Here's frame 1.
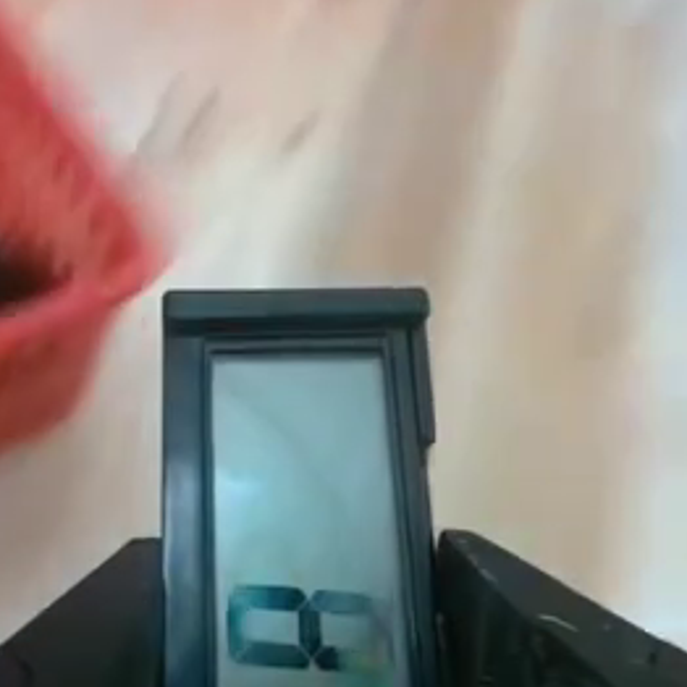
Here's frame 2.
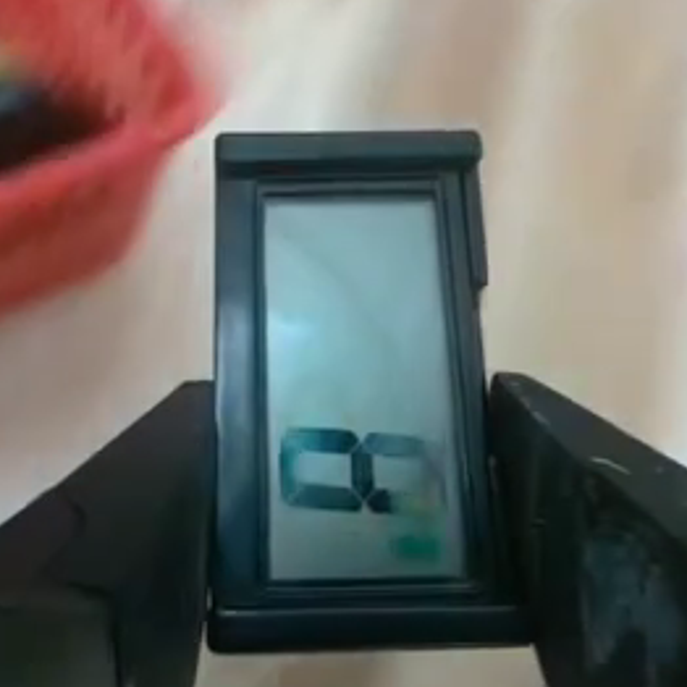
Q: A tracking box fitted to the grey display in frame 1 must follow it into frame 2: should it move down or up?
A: up
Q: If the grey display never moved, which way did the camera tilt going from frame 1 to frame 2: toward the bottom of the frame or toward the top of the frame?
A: toward the bottom of the frame
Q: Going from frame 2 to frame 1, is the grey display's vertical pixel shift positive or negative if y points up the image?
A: negative
